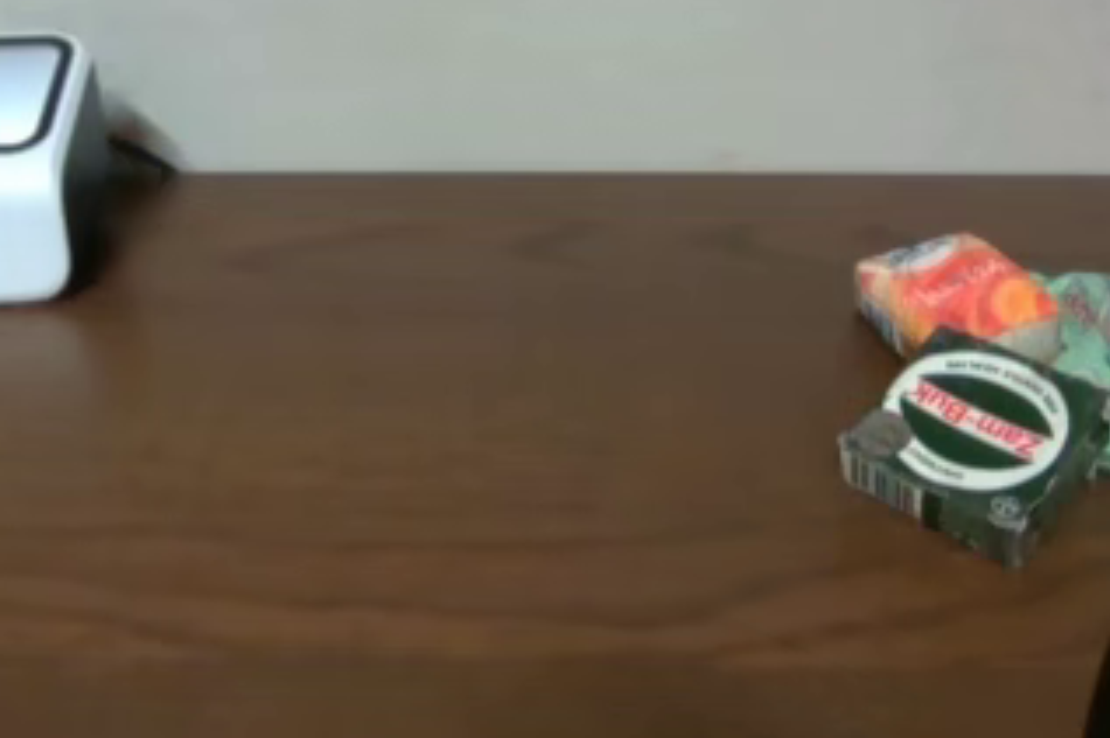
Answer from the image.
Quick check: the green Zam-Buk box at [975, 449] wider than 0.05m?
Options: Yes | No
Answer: Yes
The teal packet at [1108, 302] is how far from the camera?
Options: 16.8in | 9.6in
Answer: 16.8in
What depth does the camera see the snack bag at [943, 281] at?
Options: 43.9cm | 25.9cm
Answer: 43.9cm
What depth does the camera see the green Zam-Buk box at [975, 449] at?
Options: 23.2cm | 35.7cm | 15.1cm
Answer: 35.7cm
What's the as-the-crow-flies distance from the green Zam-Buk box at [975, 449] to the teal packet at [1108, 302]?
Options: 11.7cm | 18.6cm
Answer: 11.7cm
